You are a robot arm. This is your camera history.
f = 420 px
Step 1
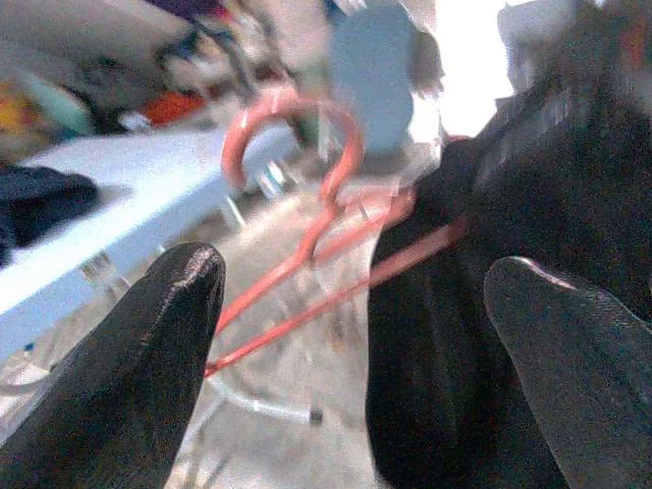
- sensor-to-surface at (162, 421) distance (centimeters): 6.8
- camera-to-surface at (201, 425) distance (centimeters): 108.8
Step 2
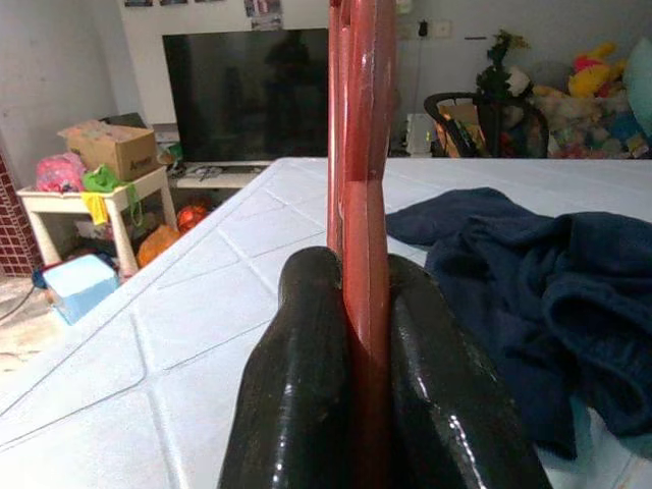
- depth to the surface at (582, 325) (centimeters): 21.9
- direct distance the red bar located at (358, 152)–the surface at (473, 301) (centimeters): 22.9
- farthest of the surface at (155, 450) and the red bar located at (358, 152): surface at (155, 450)
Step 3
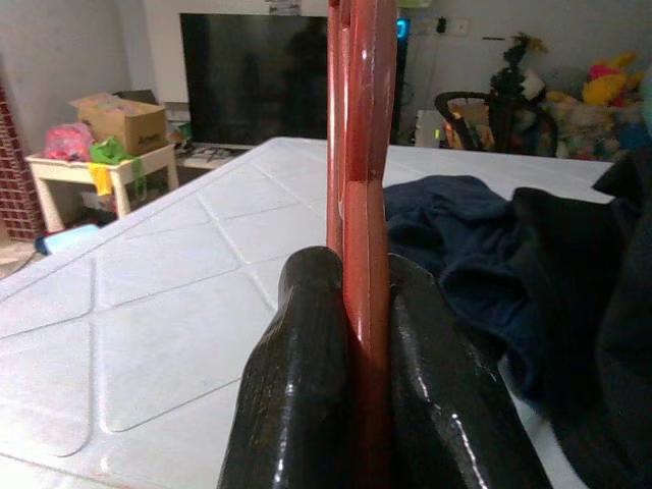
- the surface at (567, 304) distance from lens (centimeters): 20.8
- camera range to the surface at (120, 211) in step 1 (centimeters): 54.0
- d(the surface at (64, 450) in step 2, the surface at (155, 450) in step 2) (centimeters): 5.1
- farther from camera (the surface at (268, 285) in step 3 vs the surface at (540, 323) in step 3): surface at (268, 285) in step 3
